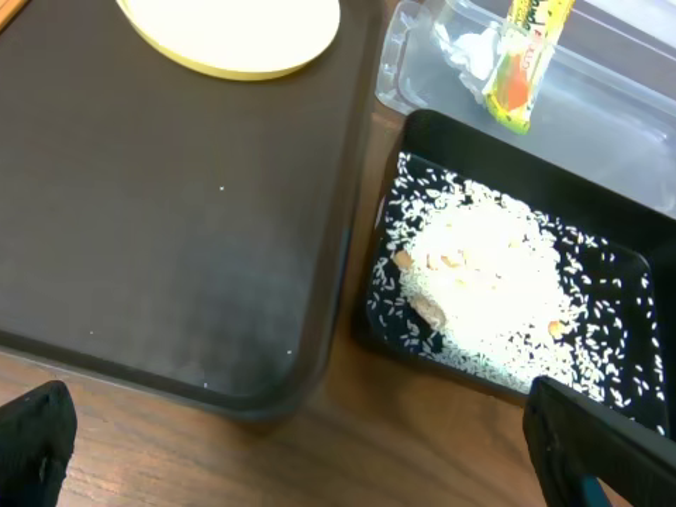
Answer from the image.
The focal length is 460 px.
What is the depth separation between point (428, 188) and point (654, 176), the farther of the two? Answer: Just about 10.3cm.
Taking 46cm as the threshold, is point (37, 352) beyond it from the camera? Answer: no
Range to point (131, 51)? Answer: The camera is 32.0cm from point (131, 51).
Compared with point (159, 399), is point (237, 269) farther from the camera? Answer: yes
